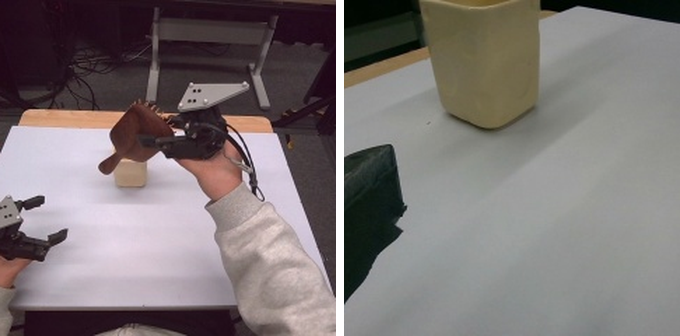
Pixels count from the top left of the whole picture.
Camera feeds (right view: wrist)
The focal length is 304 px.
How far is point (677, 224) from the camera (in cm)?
20.3
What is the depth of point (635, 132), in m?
0.287
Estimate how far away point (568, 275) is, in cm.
17.4
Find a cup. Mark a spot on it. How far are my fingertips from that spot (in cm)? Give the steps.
Where the fingertips would meet: pixel (557, 185), depth: about 11.2 cm
Cup: pixel (483, 59), depth: about 23.7 cm
Forward = object depth - fingertip depth = 23.7 - 11.2 = 12.5 cm
Right of the fingertips: about -4.6 cm
Down from the fingertips: about -9.1 cm
Straight-line distance = sqrt(forward^2 + right^2 + down^2) = sqrt(12.5^2 + (-4.6)^2 + (-9.1)^2) = 16.1 cm
